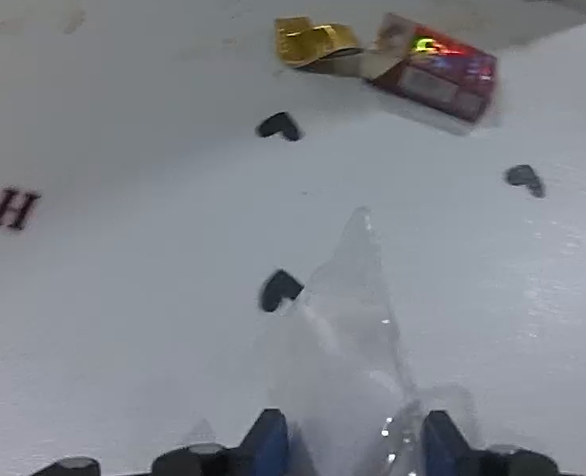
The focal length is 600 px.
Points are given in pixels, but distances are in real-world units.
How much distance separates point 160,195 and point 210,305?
7.5 centimetres

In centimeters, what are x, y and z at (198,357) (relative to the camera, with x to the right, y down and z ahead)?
(-4.5, 5.6, 27.4)

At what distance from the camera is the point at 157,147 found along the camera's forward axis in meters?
0.348

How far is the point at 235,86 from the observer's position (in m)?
0.384

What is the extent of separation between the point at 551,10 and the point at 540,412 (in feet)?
1.272

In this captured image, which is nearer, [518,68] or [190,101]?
[190,101]

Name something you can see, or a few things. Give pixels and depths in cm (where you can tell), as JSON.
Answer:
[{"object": "red foil-printed carton", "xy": [437, 76], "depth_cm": 37.1}, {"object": "crumpled gold foil wrapper", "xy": [313, 44], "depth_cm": 38.5}, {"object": "crumpled clear plastic bag", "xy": [349, 343]}]

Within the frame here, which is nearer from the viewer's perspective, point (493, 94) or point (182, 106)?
point (182, 106)

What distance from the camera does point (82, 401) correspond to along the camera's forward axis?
257 mm

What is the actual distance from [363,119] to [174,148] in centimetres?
12.1

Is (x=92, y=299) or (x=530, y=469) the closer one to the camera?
(x=530, y=469)

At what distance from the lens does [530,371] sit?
0.283 m

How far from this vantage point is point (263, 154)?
0.351 metres

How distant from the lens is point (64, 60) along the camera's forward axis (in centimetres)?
38.9

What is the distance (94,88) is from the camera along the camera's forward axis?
374mm

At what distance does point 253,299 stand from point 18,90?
22.9cm

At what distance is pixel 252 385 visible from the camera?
26.8cm

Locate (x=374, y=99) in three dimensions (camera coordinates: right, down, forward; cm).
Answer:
(5.3, -9.3, 38.8)
